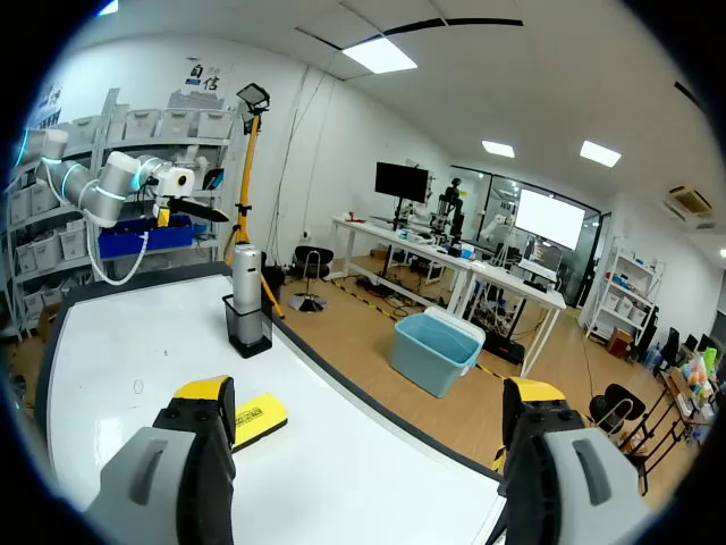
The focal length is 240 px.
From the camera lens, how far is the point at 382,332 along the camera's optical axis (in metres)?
2.021

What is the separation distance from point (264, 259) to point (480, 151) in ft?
15.398

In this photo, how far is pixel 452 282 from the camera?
375.1cm

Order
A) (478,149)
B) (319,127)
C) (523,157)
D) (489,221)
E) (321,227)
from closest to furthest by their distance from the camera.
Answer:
(319,127) < (321,227) < (523,157) < (478,149) < (489,221)

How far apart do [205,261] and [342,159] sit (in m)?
2.143

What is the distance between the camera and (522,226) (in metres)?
1.711

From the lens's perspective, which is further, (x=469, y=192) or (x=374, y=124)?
(x=469, y=192)

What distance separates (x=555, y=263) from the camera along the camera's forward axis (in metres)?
1.593

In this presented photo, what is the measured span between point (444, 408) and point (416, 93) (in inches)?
143.06

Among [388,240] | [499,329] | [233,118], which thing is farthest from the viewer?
[499,329]

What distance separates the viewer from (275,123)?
2.056 m

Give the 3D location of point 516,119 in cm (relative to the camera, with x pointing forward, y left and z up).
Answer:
(230.2, -205.3, 219.8)

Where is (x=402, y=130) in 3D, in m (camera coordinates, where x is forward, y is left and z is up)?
(3.605, -0.582, 2.602)

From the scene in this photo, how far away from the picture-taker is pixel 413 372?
1456 mm

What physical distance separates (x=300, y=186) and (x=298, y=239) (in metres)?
0.656

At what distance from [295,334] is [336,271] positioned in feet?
8.481

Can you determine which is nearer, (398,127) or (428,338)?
(428,338)

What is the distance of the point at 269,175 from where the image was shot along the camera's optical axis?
228.1 centimetres

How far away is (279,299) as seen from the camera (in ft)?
6.950

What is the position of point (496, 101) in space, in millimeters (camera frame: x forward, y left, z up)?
(2082, -1608, 2227)

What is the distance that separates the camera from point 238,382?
325mm

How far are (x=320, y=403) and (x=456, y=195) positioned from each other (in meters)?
3.931
